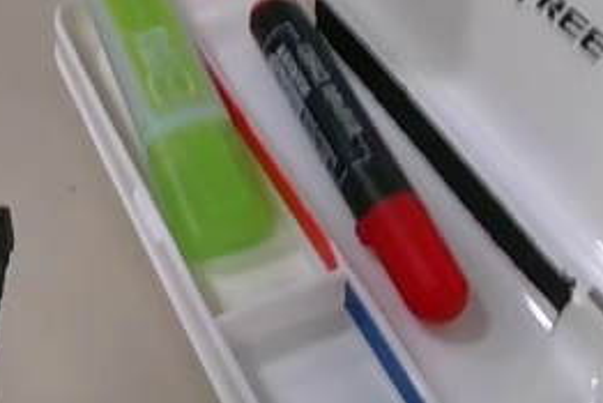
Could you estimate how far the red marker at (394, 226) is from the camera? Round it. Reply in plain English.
The z-distance from the camera to the red marker at (394, 226) is 23 cm.
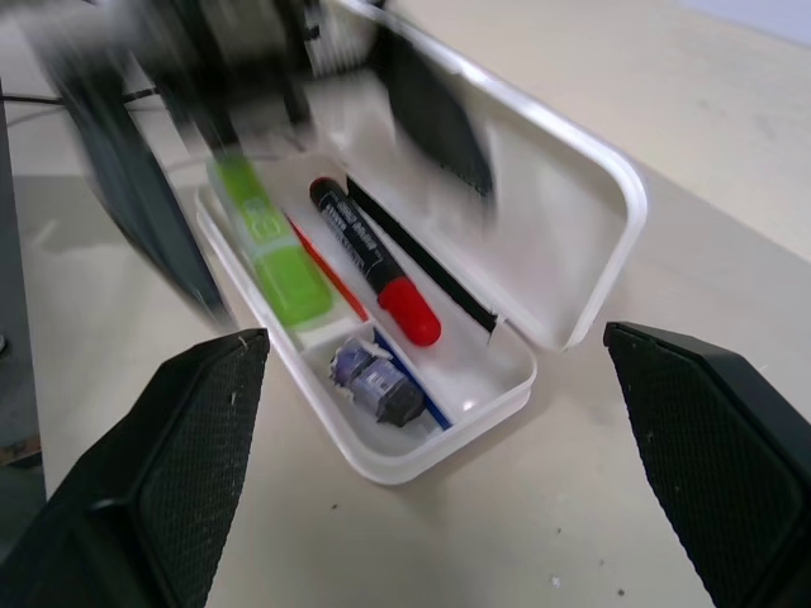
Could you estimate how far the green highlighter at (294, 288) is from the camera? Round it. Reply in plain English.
The z-distance from the camera to the green highlighter at (294, 288) is 23 cm.
